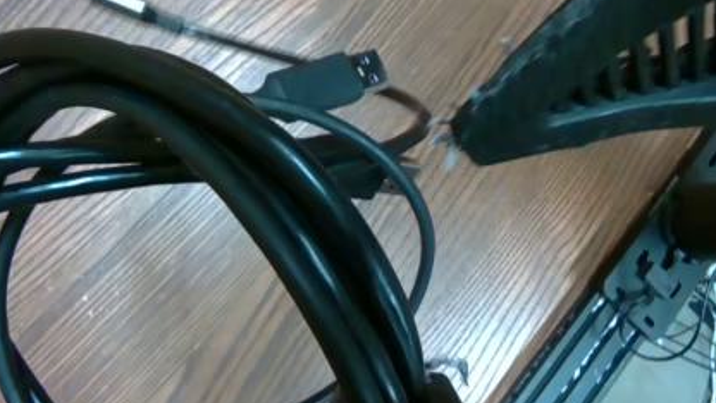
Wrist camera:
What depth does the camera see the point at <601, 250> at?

46 cm

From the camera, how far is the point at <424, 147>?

44 cm

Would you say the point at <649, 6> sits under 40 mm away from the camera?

No

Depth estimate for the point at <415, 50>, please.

44 cm

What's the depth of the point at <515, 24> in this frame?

46 cm

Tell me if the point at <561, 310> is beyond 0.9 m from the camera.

No

